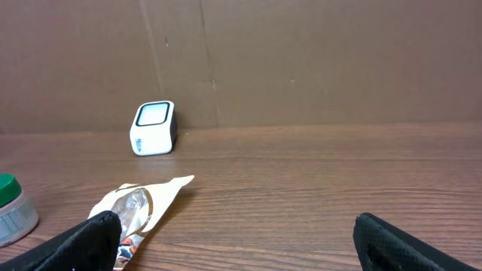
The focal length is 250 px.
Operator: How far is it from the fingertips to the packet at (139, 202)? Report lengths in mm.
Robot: 285
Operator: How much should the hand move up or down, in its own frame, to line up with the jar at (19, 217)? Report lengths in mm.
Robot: 177 down
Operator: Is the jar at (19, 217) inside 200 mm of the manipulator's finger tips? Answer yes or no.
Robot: No
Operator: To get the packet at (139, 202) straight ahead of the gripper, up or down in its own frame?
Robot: down
